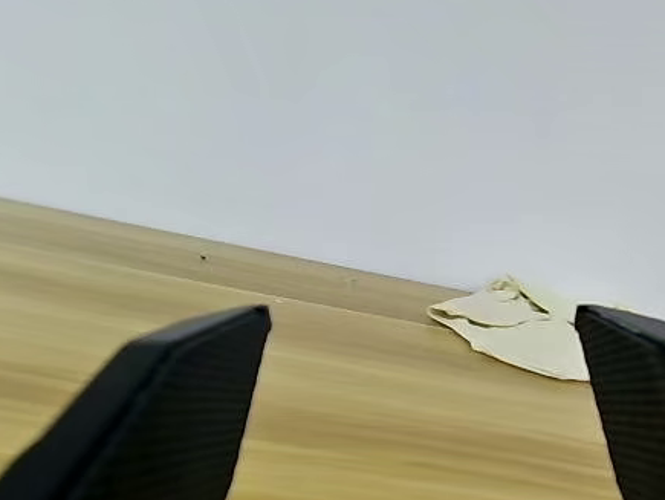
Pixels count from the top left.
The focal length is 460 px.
Q1. Of the small crumpled cream cloth and the point at (x=402, y=387), which one is farther from the camera? Write "None" for anything that's not in the picture.
A1. small crumpled cream cloth

